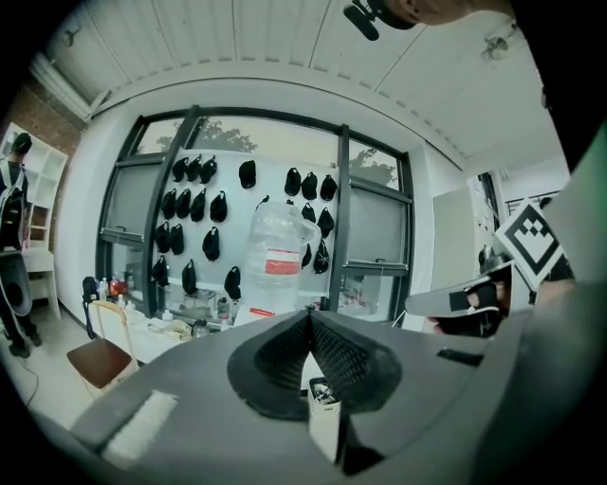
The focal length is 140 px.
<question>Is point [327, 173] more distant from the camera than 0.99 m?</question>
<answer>Yep</answer>
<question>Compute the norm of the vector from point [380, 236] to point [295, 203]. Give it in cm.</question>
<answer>Estimated: 91.3 cm.</answer>
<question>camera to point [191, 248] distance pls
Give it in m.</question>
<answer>It's 1.022 m away.</answer>
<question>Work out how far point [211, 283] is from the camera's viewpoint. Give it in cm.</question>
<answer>The depth is 104.5 cm.</answer>
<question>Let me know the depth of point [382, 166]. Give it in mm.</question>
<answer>Roughly 1490 mm.</answer>
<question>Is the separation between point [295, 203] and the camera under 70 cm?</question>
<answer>Nope</answer>
